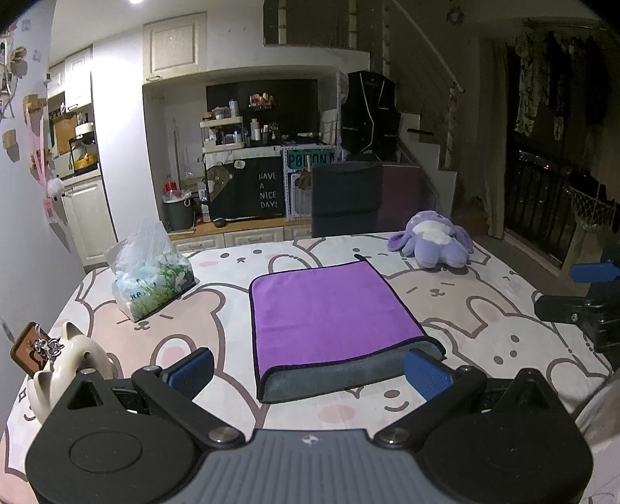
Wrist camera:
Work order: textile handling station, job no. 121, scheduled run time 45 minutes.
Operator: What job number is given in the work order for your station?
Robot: Job no. 121
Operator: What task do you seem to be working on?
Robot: Probably folding or handling a cloth
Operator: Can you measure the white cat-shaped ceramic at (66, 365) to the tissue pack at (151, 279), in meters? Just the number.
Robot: 0.27
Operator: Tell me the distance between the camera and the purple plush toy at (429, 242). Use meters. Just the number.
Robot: 0.66
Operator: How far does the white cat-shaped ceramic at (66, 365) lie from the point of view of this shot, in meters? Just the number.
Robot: 0.28
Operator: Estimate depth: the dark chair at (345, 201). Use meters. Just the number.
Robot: 1.41
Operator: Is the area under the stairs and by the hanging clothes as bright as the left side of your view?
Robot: No, the right side of the background is noticeably darker than the left.
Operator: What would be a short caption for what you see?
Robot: Purple cloth on a cartoon-print table
